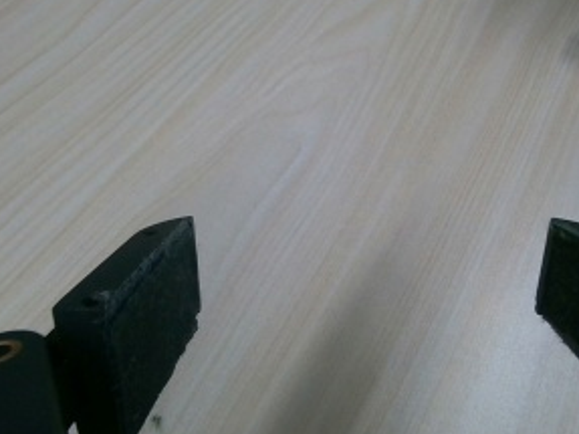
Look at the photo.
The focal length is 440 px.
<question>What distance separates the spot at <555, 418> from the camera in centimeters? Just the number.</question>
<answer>14.4</answer>
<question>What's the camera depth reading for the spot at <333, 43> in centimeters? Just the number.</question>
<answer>22.4</answer>
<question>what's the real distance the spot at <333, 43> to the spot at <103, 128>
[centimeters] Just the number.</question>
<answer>11.9</answer>
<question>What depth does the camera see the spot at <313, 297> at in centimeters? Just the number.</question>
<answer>16.6</answer>
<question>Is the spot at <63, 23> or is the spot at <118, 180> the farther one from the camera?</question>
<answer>spot at <63, 23></answer>
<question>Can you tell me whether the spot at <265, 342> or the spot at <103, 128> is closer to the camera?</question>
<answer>spot at <265, 342></answer>
